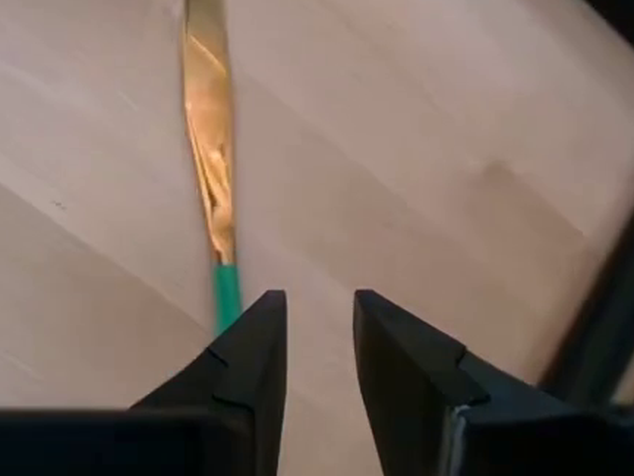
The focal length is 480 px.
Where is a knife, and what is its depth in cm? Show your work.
Location: (205, 134)
Opposite edges: (192, 154), (232, 152)
Span in pixels = √((232 - 192)² + (154 - 152)²) = 40 px
True span ≈ 1.6 cm
Distance from the camera = focal length · true span / span in pixels = 480 · 1.6 / 40 = 19.2 cm
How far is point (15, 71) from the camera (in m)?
0.183
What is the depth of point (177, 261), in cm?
19.2
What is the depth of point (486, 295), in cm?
22.2
